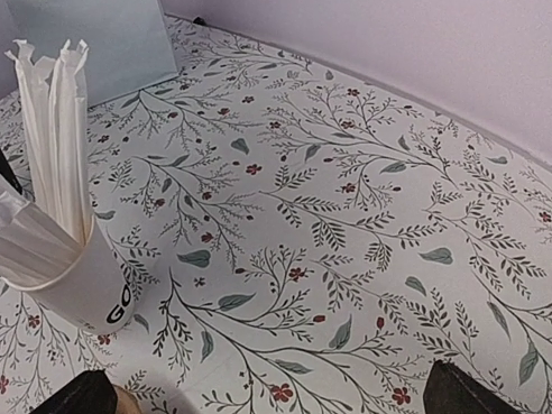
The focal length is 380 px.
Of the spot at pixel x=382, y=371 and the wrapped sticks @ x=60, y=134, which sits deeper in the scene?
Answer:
The spot at pixel x=382, y=371.
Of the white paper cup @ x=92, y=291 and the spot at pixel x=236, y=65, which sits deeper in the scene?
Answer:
The spot at pixel x=236, y=65.
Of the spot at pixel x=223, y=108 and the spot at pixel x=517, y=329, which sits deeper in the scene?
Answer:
The spot at pixel x=223, y=108.
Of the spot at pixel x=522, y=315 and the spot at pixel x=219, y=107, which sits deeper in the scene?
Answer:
The spot at pixel x=219, y=107.
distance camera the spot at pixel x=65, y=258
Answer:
8.5 in.
